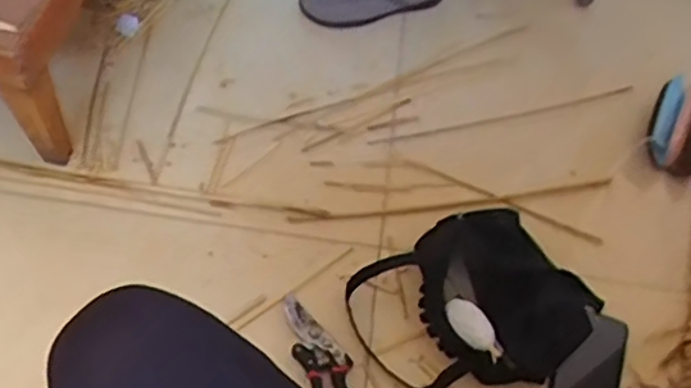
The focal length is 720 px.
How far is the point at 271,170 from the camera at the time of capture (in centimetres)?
98.8

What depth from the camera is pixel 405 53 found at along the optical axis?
1.099 m

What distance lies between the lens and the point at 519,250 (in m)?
0.915

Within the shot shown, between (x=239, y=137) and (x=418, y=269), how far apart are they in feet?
1.023

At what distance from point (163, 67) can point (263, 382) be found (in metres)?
0.725

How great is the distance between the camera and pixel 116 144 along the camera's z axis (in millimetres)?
969

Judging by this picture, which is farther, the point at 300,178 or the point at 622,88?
the point at 622,88

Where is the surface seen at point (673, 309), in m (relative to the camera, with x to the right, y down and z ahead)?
(0.461, 0.162, 1.028)

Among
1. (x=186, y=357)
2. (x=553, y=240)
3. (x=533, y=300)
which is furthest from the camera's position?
(x=553, y=240)

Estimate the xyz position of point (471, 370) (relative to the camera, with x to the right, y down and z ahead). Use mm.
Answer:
(145, 205, 842)

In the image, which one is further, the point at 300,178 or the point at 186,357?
the point at 300,178

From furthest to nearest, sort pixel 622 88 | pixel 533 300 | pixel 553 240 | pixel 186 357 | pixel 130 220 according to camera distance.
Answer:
pixel 622 88 → pixel 553 240 → pixel 130 220 → pixel 533 300 → pixel 186 357

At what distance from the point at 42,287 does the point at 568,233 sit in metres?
0.692

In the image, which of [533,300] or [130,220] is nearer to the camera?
[533,300]

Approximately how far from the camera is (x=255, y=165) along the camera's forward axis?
3.246ft

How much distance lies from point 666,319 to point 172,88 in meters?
0.774

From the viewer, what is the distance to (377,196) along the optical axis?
0.975m

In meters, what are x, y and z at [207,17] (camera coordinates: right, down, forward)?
(-0.210, -0.268, 1.091)

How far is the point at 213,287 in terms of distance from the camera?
91.4 cm

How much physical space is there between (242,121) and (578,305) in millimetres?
507

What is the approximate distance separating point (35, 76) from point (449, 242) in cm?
52.6

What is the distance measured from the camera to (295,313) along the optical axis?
2.879ft

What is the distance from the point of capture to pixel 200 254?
919mm
